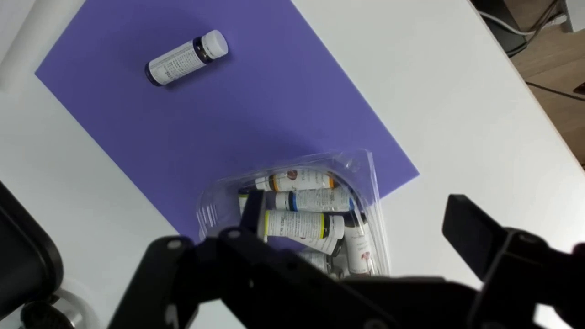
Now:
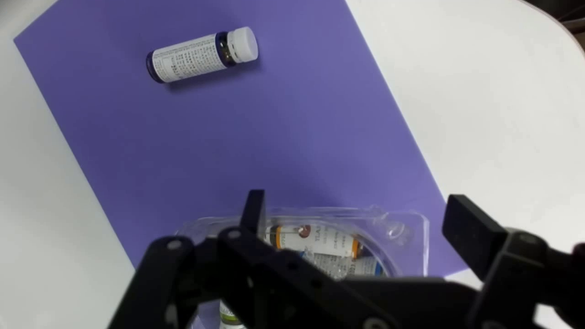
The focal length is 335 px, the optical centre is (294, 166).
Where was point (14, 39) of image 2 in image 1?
[35, 72]
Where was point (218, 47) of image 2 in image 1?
[196, 51]
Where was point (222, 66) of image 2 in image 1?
[203, 64]
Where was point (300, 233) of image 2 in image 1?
[289, 177]
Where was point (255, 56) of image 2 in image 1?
[225, 52]
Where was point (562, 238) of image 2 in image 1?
[478, 142]
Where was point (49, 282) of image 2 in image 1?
[114, 253]
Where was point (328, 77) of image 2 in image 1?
[286, 56]
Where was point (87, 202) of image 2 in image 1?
[126, 188]
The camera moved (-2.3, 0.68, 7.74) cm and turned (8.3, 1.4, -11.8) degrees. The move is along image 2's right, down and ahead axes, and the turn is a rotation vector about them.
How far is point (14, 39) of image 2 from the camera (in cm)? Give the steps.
Match in image 1: (35, 72)
Lens distortion: small
Without the rotation = (35, 72) rotated by (-8.3, -1.4, 11.8) degrees = (52, 71)
Parallax in x = 52 − 14 = 38 px
Pixels from centre = 52 − 294 = -242 px
Depth = (focal length × move right − pixels from centre × move ahead) / parallax = (335 × (-2.3) − (-242) × 7.74) / 38 = (-770.5 − (-1873.08)) / 38 = 1102.58 / 38 = 29.0 cm
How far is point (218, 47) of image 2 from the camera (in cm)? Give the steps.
Match in image 1: (196, 51)
Lens distortion: small
Without the rotation = (196, 51) rotated by (-8.3, -1.4, 11.8) degrees = (211, 85)
Parallax in y = 85 − 47 = 38 px
Pixels from centre = 85 − 166 = -81 px
Depth = (focal length × move down − pixels from centre × move ahead) / parallax = (335 × 0.68 − (-81) × 7.74) / 38 = (227.8 − (-626.94)) / 38 = 854.74 / 38 = 22.5 cm
